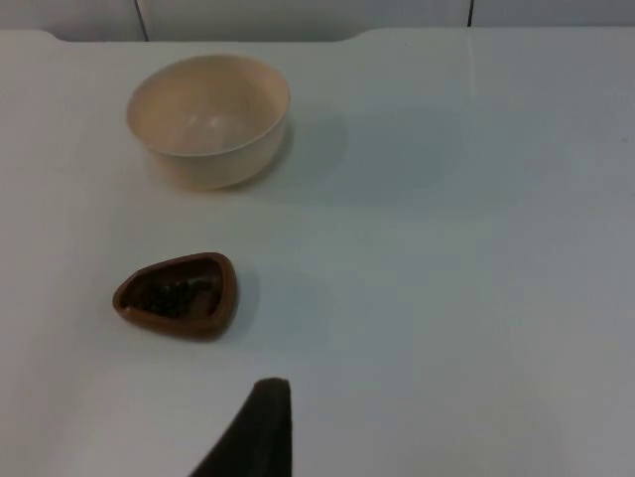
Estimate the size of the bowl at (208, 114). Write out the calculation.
Physical size ≈ 13.9 cm
Edges: (127, 122), (285, 122)
Apparent size = 285 - 127 = 158 px
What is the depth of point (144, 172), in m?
0.59
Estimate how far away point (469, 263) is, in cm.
48.9
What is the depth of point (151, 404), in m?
0.43
